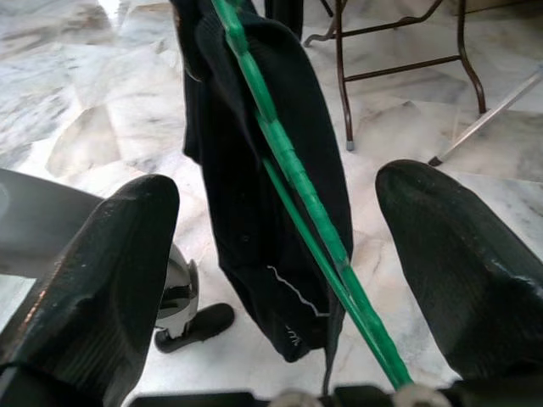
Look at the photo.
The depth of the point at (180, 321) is 56.0 cm.
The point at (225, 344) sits 73.9 cm from the camera.
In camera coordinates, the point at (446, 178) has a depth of 7.9 cm.
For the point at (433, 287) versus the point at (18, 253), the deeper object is the point at (18, 253).
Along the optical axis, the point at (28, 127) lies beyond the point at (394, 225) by 117.2 cm.
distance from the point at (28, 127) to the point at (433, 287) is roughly 155.6 cm
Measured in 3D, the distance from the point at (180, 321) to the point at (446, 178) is 55.8 cm.
